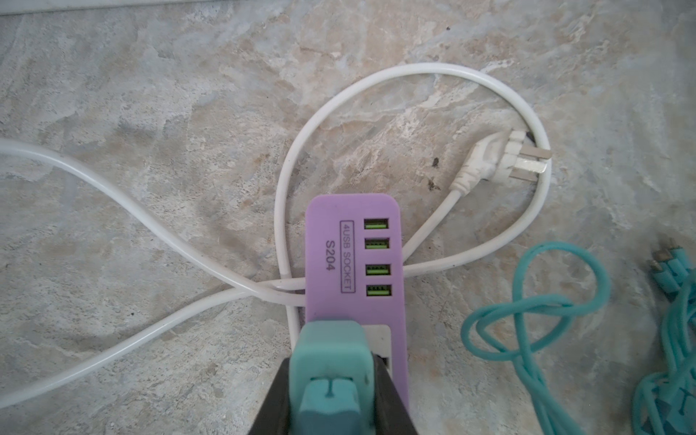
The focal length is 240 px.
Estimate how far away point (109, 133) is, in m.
0.18
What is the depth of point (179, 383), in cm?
14.8
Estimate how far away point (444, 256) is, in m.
0.17
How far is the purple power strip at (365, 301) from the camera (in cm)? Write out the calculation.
Real size ≈ 4.7 cm
Endpoints: (306, 304), (404, 300)
Size in pixels = √((404 - 306)² + (304 - 300)²) = 98 px
Distance = focal length · real size / size in pixels = 240 · 4.7 / 98 = 11.5 cm
